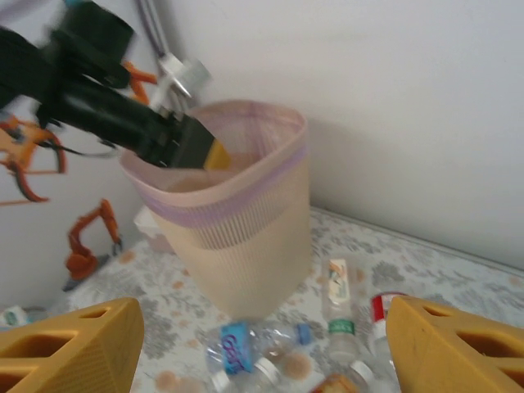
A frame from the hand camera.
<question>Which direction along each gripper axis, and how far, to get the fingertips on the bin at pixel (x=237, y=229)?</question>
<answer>Left 32 millimeters / down 148 millimeters / forward 281 millimeters.</answer>
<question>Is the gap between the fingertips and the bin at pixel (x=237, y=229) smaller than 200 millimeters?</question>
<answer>No.</answer>
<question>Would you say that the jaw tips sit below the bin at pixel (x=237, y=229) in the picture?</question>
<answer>Yes.</answer>
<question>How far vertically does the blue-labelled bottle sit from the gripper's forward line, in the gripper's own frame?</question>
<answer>Down 340 millimeters.</answer>
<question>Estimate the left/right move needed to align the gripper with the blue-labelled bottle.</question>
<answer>Left 26 millimeters.</answer>
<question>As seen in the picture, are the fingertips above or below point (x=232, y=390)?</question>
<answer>Above.</answer>
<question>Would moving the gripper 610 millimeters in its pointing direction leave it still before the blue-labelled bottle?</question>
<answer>No.</answer>
